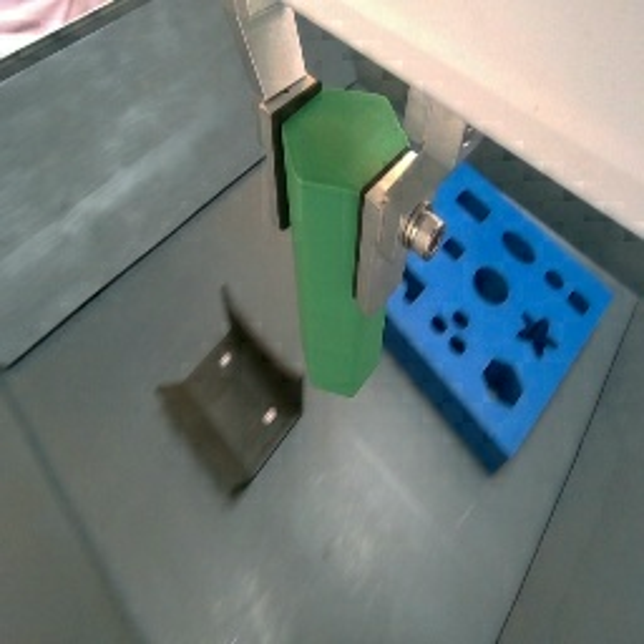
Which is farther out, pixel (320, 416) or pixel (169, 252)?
pixel (169, 252)
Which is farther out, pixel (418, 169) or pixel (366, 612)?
pixel (366, 612)
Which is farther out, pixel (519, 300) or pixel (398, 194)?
pixel (519, 300)
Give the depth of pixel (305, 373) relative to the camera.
46.9 centimetres
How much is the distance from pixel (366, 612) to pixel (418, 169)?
35.6 centimetres
